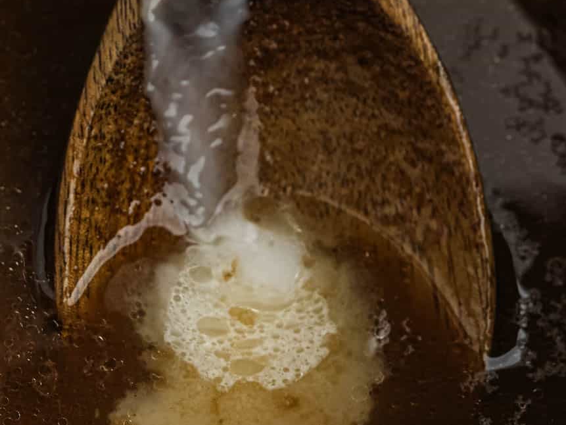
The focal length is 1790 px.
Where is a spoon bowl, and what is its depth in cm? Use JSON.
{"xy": [307, 110], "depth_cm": 28.7}
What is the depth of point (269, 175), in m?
0.29
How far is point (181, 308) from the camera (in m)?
0.27
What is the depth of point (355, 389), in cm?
27.0
